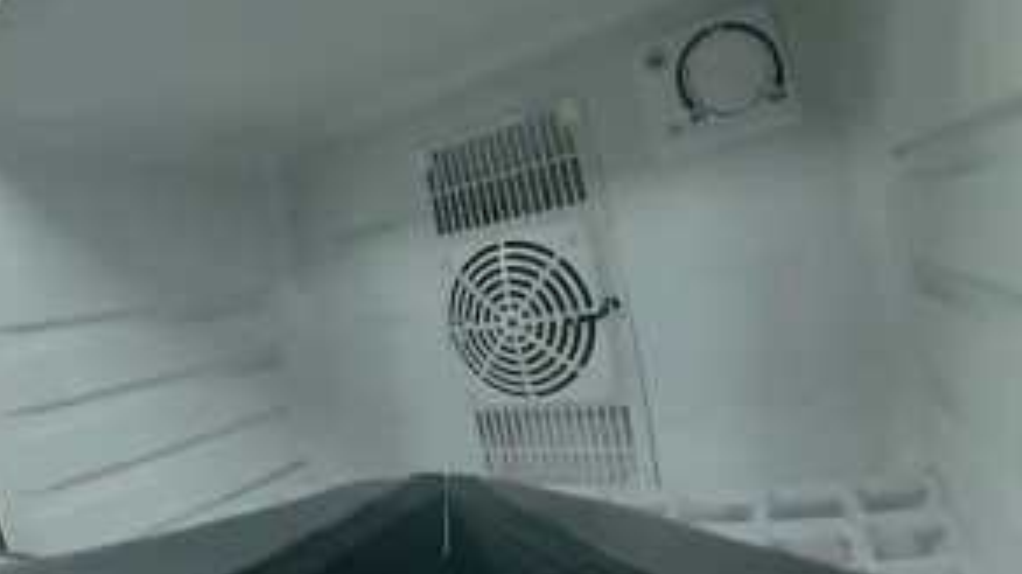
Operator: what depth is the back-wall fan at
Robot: 25.9cm.
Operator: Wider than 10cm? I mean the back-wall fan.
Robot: No.
